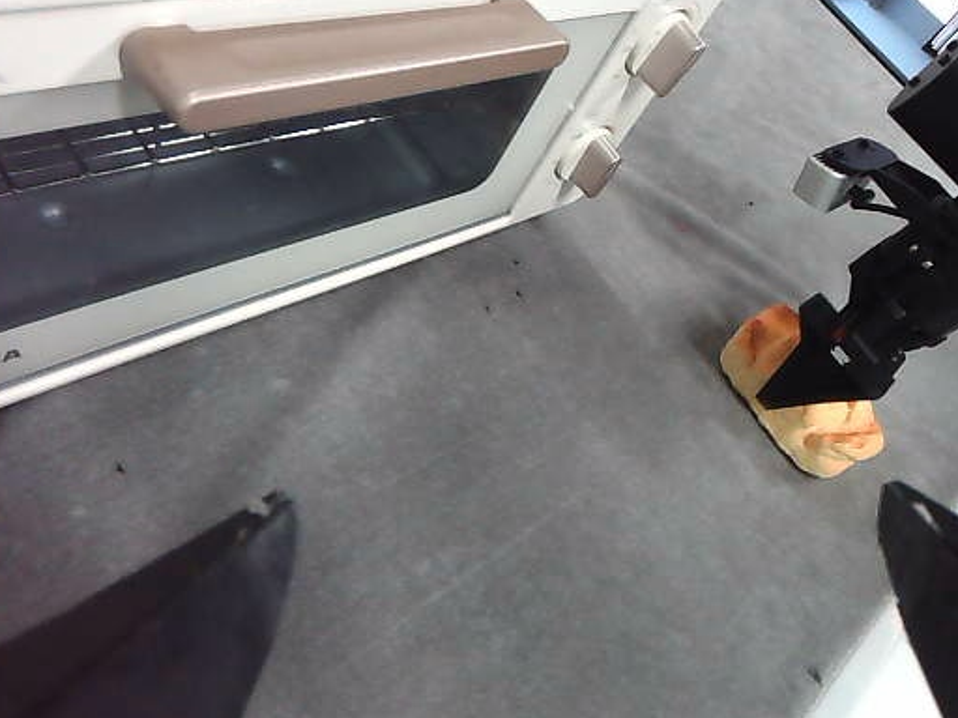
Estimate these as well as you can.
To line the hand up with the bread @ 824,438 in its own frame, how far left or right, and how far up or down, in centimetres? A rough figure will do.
right by 13 cm, down by 17 cm

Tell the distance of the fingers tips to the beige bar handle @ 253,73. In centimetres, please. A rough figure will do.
about 14 cm

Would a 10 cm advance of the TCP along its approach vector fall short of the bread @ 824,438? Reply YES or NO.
YES

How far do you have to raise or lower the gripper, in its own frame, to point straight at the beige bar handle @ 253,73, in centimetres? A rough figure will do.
up by 5 cm

